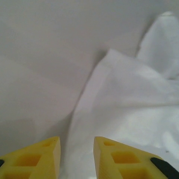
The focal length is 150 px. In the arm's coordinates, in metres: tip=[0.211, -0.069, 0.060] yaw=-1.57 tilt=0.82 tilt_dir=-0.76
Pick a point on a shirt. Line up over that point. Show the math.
Shirt: pixel (134, 112)
Where the gripper would land: (47, 133)
Error right in the picture ≈ 0.111 m
Error up in the picture ≈ 0.015 m
Picture right, in the arm's axes = (cos(yaw), sin(yaw)) = (cos(-1.57), sin(-1.57)) = (0.001, -1.000)
Picture up, in the arm's axes = (-sin(yaw), cos(yaw)) = (1.000, 0.001)
Move = error right × picture right + error up × picture up = 0.111 × (0.001, -1.000) + 0.015 × (1.000, 0.001) = (0.015, -0.111) m
New position = tip + move = (0.211, -0.069) + (0.015, -0.111) = (0.226, -0.180) m
Distance to move = √(0.015² + (-0.111)²) = 0.112 m
Lined up already (within 0.02 m)? 0.112 ≥ 0.02, so no
